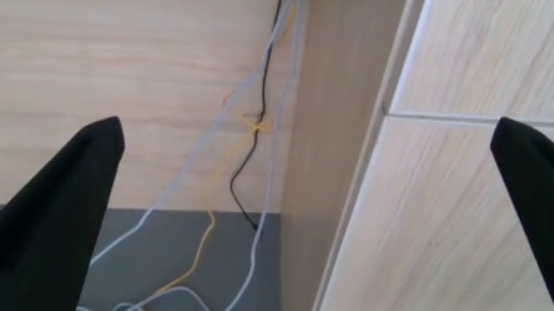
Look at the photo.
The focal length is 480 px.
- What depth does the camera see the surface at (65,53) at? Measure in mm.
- ~913 mm
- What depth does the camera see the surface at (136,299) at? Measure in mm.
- ~1095 mm
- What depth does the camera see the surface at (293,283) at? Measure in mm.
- ~891 mm
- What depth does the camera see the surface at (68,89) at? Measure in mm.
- ~976 mm
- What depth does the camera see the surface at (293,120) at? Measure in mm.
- ~1012 mm
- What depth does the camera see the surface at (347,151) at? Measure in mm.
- ~482 mm
